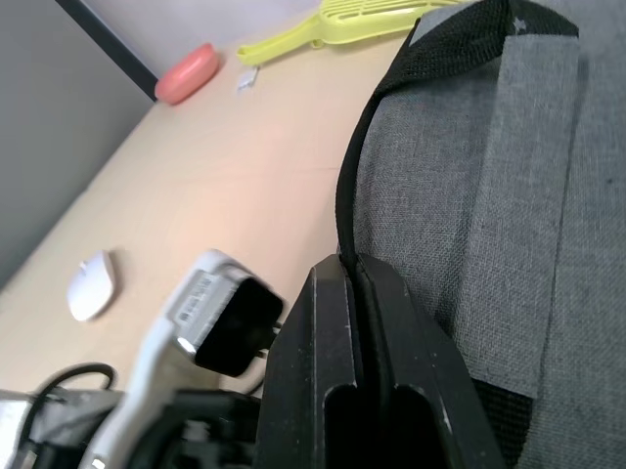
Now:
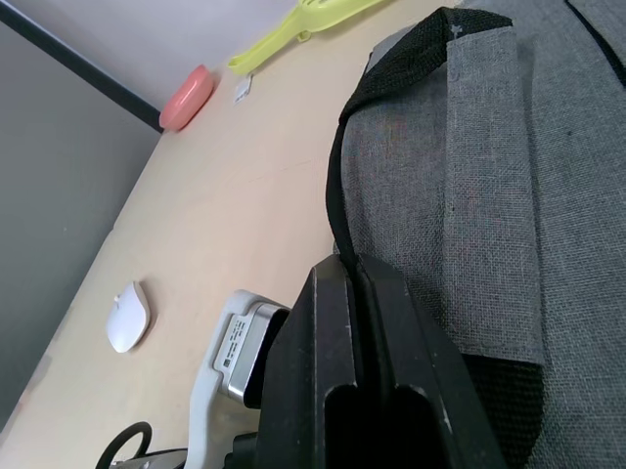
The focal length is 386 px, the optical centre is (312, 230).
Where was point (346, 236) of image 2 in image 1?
on the gripper
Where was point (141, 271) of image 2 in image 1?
[112, 241]
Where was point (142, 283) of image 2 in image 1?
[111, 254]
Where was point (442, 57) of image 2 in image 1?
moved
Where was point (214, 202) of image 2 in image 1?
[200, 188]
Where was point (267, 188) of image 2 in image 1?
[257, 186]
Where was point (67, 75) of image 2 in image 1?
[65, 23]
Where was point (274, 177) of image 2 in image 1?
[265, 177]
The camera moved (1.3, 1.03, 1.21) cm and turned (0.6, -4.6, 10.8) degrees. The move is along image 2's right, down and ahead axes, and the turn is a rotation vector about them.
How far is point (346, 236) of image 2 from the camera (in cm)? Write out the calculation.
Match in image 1: it moves with the camera, so can't triangulate
Depth by eye ≈ 9.8 cm
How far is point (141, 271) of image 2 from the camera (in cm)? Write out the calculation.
Match in image 1: (112, 241)
Lens distortion: small
Corrected for the turn = (112, 241) rotated by (-0.6, 4.6, -10.8) degrees = (155, 278)
Shift in x = 155 - 141 = 14 px
Pixels from centre = 155 - 312 = -157 px
Depth = (focal length · move right - pixels from centre · move ahead) / shift = (386 · 1.3 - (-157) · 1.21) / 14 = (501.8 - (-189.97)) / 14 = 691.77 / 14 = 49.4 cm
